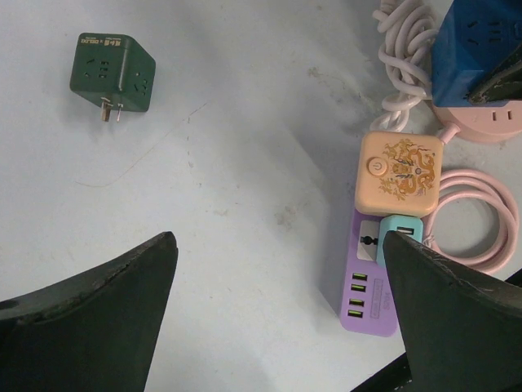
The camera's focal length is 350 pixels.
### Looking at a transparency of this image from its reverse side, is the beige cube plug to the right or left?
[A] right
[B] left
[B]

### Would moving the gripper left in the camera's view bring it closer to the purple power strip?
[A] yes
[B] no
[B]

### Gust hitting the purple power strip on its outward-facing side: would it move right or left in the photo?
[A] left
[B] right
[A]

